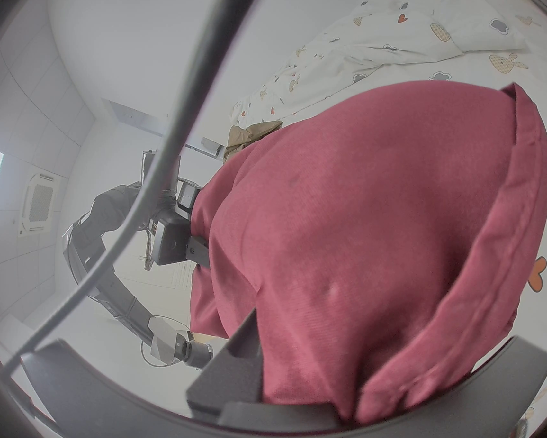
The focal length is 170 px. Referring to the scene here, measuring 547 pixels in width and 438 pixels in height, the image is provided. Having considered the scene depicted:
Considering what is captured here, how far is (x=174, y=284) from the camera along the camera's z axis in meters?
2.49

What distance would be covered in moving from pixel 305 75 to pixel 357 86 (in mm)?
236

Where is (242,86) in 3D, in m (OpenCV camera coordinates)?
(-0.274, -1.066, 1.122)

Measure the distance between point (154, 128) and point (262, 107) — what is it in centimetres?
329.4

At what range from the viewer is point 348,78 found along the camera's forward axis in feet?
1.22

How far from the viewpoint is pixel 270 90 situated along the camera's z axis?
0.81 meters

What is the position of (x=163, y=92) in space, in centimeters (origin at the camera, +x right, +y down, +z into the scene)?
(-120.6, -132.1, 131.3)

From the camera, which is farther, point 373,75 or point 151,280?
point 151,280

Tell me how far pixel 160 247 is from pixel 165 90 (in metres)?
2.04

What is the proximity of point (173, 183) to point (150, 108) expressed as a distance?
8.073ft

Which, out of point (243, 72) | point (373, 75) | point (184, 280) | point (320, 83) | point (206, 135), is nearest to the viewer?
point (373, 75)

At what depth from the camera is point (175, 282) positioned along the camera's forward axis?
251.1cm

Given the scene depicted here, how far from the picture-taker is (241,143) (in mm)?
731

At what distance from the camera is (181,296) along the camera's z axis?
2527mm

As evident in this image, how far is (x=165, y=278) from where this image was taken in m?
2.45

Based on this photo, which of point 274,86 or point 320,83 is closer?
point 320,83

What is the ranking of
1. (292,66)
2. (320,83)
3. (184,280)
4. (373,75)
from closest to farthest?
(373,75) → (320,83) → (292,66) → (184,280)

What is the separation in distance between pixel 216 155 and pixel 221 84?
2.35 metres

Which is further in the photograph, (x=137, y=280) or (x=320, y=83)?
(x=137, y=280)

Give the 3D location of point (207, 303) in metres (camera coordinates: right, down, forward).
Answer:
(-0.075, 0.095, 0.173)

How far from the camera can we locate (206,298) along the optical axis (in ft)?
0.57

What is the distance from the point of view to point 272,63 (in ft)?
2.77

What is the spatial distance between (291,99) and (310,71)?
0.17m
